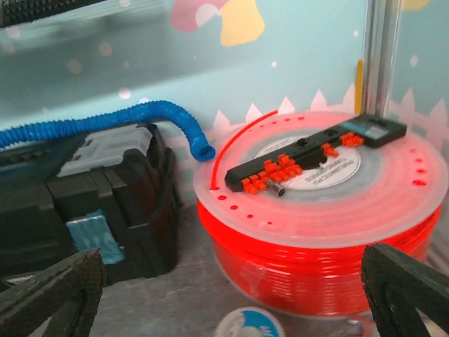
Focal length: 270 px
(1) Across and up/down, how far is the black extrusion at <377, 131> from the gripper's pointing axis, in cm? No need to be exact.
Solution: 20 cm right, then 4 cm down
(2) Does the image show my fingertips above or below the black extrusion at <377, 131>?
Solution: below
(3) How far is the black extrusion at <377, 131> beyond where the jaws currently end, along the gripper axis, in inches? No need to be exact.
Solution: 11 in
